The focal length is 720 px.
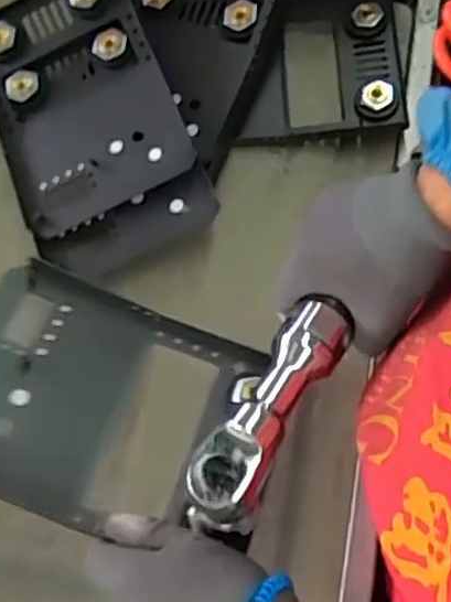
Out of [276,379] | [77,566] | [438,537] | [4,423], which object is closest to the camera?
[438,537]

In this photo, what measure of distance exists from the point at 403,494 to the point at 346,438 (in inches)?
8.42

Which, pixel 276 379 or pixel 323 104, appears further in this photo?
pixel 323 104

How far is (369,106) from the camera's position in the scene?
2.008 feet

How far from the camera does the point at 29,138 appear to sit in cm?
61.9

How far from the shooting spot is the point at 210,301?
0.609 meters

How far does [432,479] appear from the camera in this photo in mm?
331

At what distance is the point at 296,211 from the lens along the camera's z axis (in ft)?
2.052

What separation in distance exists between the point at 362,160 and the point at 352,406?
21.5cm

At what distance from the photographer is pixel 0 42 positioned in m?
0.620

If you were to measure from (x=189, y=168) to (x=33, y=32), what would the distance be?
7.99 inches

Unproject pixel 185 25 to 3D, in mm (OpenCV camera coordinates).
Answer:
(-36, -245, 625)

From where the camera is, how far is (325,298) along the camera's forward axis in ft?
1.384

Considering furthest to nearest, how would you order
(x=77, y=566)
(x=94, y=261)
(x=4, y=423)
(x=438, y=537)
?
(x=94, y=261) > (x=77, y=566) > (x=4, y=423) > (x=438, y=537)

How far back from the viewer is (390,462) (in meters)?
0.360

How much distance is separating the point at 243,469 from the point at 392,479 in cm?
7.7

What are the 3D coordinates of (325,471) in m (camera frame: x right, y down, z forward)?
(0.075, 0.127, 0.552)

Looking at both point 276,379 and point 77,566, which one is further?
point 77,566

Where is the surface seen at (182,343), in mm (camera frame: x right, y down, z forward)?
(-30, 30, 517)

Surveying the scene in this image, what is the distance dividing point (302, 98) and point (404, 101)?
0.297 ft

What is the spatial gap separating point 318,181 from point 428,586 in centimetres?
39.0

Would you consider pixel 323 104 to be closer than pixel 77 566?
No

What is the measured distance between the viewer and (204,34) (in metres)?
0.621
